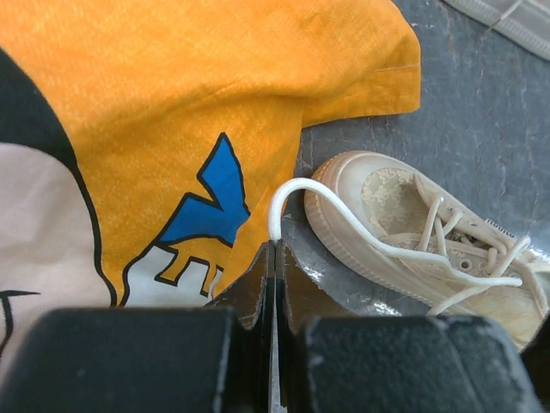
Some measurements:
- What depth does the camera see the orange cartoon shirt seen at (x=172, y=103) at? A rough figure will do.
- The camera is separated from the orange cartoon shirt seen at (x=172, y=103) by 12 centimetres.
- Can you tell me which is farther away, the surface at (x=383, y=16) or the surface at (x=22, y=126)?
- Comparing the surface at (x=22, y=126) and the surface at (x=383, y=16), the more distant object is the surface at (x=383, y=16).
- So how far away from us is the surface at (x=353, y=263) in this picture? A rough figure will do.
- The surface at (x=353, y=263) appears at a camera distance of 27 centimetres.
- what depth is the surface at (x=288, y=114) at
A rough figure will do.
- As far as I can tell, the surface at (x=288, y=114) is 20 centimetres from the camera.
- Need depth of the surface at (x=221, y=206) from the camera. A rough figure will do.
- The distance between the lens and the surface at (x=221, y=206) is 16 centimetres.
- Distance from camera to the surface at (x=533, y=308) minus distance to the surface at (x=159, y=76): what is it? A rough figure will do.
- Relative to the surface at (x=159, y=76), the surface at (x=533, y=308) is further back by 10 centimetres.
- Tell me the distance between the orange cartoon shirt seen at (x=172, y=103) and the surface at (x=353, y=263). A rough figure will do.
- The orange cartoon shirt seen at (x=172, y=103) and the surface at (x=353, y=263) are 19 centimetres apart.
